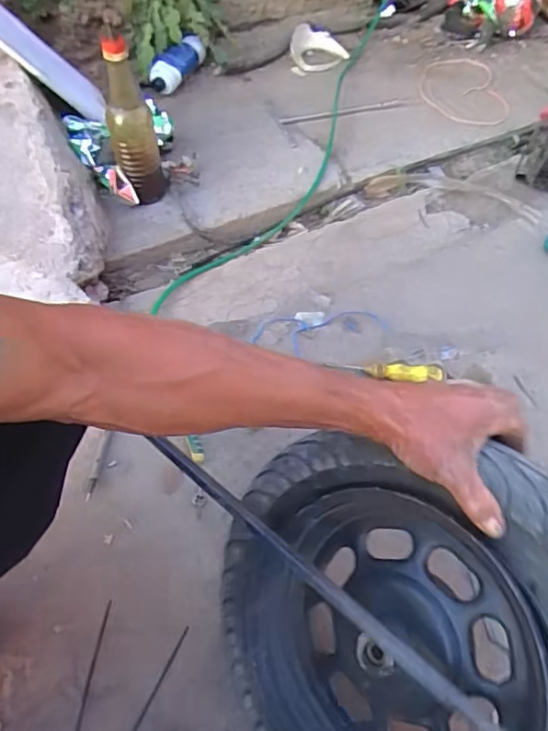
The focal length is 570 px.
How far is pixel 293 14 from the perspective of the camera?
147.5 centimetres

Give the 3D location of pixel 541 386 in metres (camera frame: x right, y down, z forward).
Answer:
(0.412, 0.032, 0.888)

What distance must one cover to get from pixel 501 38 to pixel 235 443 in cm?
136.2

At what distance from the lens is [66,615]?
663 mm

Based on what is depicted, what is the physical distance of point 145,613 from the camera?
0.67 metres

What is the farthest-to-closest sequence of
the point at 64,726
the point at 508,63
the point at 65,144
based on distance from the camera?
the point at 508,63
the point at 65,144
the point at 64,726

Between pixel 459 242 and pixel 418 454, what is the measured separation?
0.71m

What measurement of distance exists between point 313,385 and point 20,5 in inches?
47.34

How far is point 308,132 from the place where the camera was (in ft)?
3.96

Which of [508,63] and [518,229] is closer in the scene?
[518,229]

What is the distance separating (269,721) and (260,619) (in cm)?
9.4

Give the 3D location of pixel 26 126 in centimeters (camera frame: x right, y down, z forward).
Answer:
(-41.7, -40.2, 96.8)

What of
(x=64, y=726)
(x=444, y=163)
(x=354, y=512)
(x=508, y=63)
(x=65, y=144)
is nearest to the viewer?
(x=354, y=512)

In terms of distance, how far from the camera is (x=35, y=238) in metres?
0.88

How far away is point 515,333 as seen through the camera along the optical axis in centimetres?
93.9

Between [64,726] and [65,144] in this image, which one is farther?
[65,144]

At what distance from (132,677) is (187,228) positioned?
70.7cm

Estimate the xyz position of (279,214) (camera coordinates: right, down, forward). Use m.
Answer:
(0.009, -0.282, 1.077)

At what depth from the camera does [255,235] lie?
1055mm

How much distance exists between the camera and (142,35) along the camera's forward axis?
1.26 m

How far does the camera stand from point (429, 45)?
1.52 meters

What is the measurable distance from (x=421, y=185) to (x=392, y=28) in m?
0.68

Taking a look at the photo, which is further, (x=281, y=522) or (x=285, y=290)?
(x=285, y=290)
